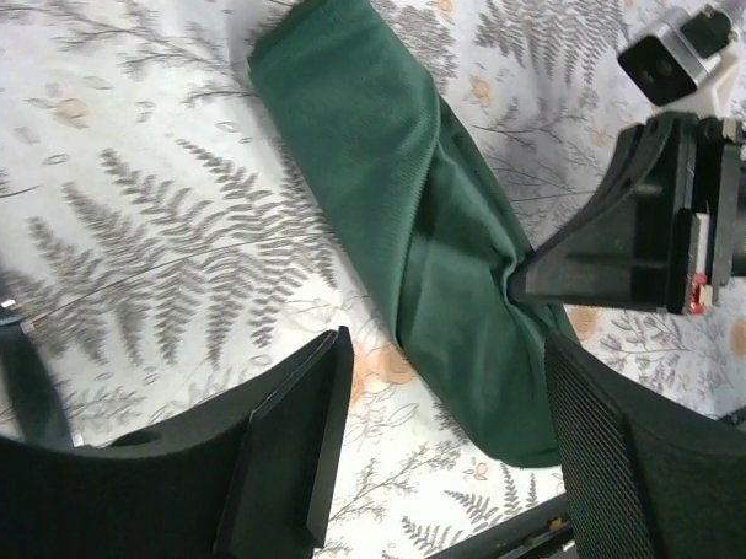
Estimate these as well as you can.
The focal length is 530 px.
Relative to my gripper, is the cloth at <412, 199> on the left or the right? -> Left
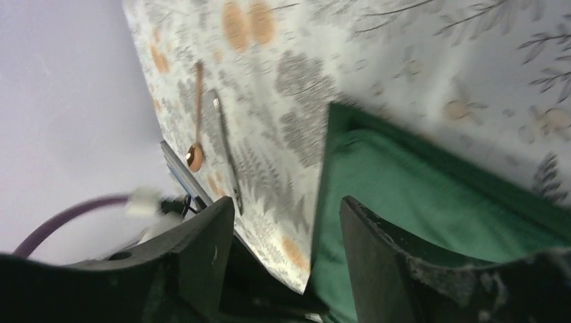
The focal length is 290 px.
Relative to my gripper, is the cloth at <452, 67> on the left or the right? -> Right
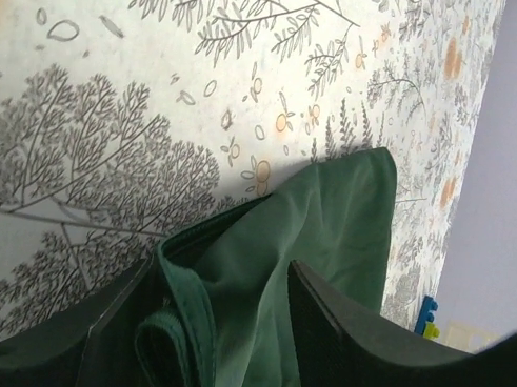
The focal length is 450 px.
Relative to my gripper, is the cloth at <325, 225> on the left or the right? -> Right
